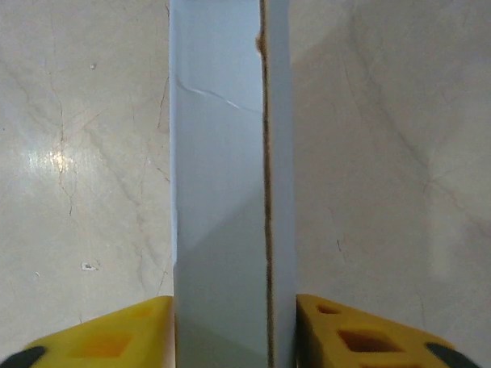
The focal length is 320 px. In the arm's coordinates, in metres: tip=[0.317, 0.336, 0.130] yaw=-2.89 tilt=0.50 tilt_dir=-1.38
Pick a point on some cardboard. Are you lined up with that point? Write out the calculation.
Cardboard: pixel (229, 88)
Spot straight below the gripper: (234, 314)
Error right in the image ≈ -0.001 m
Error up in the image ≈ 0.061 m
Image right, in the arm's axes = (cos(yaw), sin(yaw)) = (cos(-2.89), sin(-2.89)) = (-0.969, -0.249)
Image up, in the arm's axes = (-sin(yaw), cos(yaw)) = (0.249, -0.969)
Move = error right * image right + error up * image up = -0.001 * (-0.969, -0.249) + 0.061 * (0.249, -0.969) = (0.016, -0.059) m
Goal = tip + move = (0.317, 0.336) + (0.016, -0.059) = (0.333, 0.277) m
Distance to move = sqrt(0.016^2 + (-0.059)^2) = 0.061 m
Lined up (within 0.02 m)? 0.061 >= 0.02, so no
